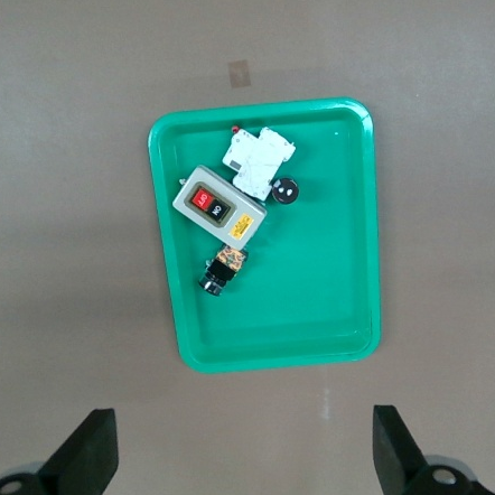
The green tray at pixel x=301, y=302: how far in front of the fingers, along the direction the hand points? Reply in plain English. The axial distance from the jaws to the green tray at pixel x=301, y=302 is 41.6 cm.
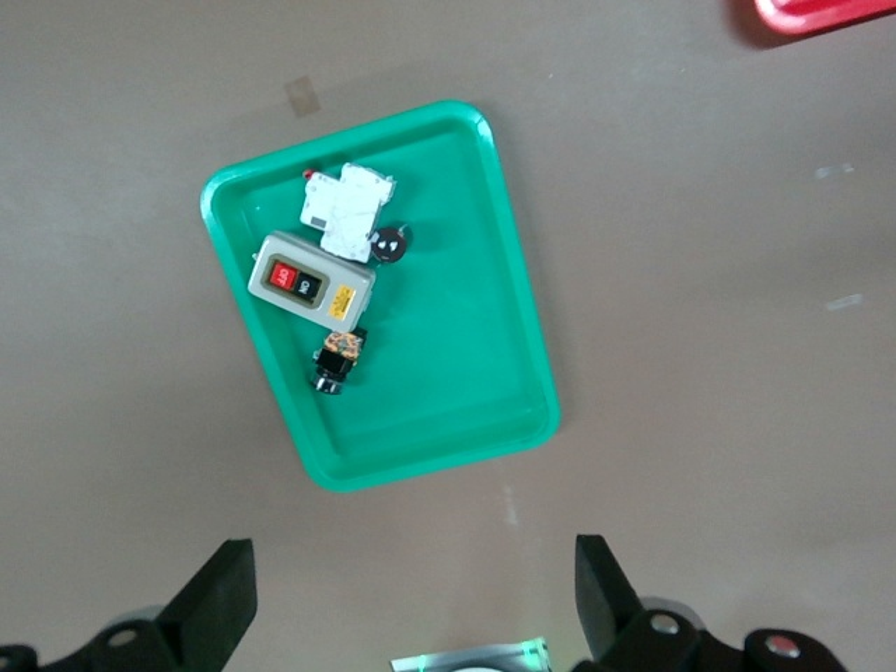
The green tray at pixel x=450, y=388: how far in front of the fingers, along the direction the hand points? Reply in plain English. The axial distance from the jaws to the green tray at pixel x=450, y=388 is 38.8 cm.
